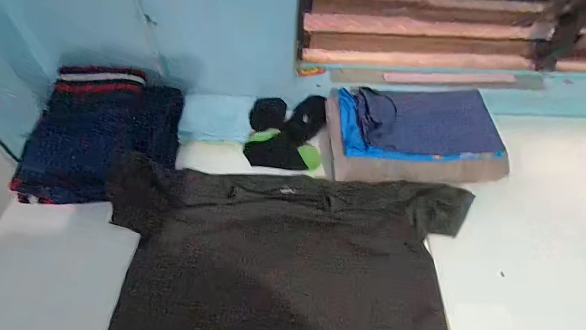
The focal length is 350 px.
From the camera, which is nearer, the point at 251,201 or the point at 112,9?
the point at 251,201

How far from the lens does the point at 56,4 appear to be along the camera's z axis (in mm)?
722

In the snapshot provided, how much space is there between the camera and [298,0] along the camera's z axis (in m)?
0.740

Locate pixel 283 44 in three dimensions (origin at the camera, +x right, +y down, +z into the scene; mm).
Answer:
(-22, -271, 786)

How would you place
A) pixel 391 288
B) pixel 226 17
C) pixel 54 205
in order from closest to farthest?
pixel 391 288 → pixel 54 205 → pixel 226 17

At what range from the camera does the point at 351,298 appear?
0.590 metres

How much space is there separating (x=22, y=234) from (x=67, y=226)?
0.067 metres

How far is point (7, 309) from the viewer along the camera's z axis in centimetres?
57.0

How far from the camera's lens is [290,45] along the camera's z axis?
787mm

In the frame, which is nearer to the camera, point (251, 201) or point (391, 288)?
point (391, 288)

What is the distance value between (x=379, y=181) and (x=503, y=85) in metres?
0.483

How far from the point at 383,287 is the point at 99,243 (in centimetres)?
56.2

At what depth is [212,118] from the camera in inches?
31.04

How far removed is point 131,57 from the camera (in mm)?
779

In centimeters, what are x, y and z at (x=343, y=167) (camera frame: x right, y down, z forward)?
(9.6, 0.4, 66.2)

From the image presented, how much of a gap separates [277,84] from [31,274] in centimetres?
60.0

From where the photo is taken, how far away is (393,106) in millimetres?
705

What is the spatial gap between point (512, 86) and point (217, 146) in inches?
29.24

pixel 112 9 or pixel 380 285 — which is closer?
pixel 380 285

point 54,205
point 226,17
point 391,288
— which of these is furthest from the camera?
point 226,17

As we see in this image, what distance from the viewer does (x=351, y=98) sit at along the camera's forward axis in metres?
0.745

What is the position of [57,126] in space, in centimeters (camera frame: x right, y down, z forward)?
(-47.6, -7.8, 70.4)

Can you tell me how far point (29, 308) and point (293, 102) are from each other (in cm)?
64.3
